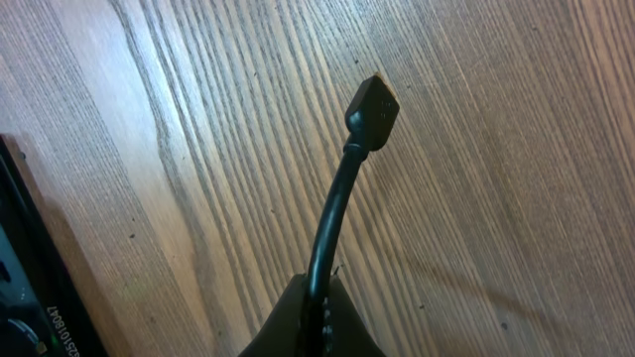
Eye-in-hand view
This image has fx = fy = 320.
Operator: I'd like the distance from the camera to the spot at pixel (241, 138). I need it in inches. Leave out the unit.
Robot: 7.7
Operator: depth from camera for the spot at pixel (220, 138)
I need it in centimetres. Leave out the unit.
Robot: 19.9
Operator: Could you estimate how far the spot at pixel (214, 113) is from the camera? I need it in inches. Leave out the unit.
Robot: 7.8
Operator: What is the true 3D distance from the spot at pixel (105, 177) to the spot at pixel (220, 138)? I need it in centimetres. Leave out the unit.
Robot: 9.0
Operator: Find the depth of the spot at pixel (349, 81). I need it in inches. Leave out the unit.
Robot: 7.1
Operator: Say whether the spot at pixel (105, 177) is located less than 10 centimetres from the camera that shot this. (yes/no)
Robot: No.
